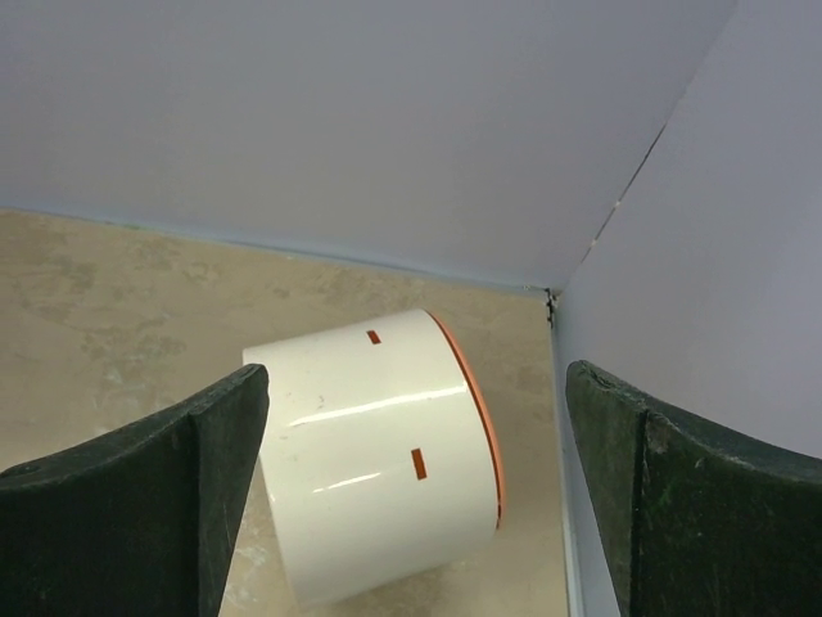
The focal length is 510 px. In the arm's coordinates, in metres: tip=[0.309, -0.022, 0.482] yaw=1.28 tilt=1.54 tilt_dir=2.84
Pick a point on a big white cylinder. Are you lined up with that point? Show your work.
Big white cylinder: at (380, 462)
Spot straight below the gripper: (364, 562)
Error right in the picture ≈ 0.006 m
Error up in the picture ≈ 0.058 m
Picture right, in the arm's axes = (cos(yaw), sin(yaw)) = (cos(1.28), sin(1.28)) = (0.287, 0.958)
Picture up, in the arm's axes = (-sin(yaw), cos(yaw)) = (-0.958, 0.287)
Move = error right × picture right + error up × picture up = 0.006 × (0.287, 0.958) + 0.058 × (-0.958, 0.287) = (-0.054, 0.022) m
Target = tip + move = (0.309, -0.022) + (-0.054, 0.022) = (0.255, 0.000) m
Length of the move = √((-0.054)² + 0.022²) = 0.058 m
Lined up (within 0.02 m)? 0.058 ≥ 0.02, so no
